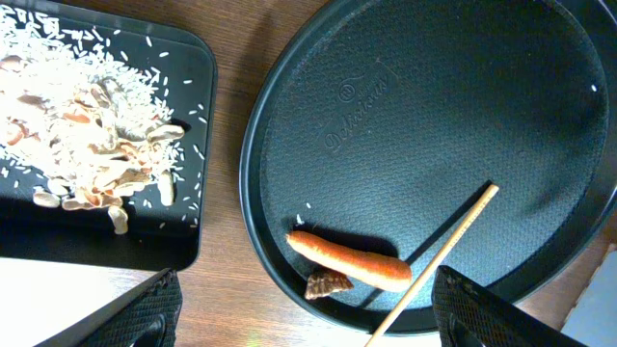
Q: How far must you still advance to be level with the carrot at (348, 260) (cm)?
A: approximately 15.9 cm
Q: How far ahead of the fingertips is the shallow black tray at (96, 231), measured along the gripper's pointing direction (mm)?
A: approximately 151 mm
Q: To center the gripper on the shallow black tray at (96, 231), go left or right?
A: left
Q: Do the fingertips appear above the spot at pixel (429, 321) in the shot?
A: yes
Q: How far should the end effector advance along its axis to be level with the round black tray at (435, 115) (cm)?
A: approximately 19.7 cm
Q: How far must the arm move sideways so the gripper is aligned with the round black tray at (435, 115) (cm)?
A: 11.0 cm right
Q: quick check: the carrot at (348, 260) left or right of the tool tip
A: right
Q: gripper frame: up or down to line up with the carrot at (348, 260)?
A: down
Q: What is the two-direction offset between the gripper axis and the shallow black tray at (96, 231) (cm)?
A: 18.7 cm left; 9.3 cm down
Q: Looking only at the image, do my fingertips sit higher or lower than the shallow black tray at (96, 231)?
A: lower
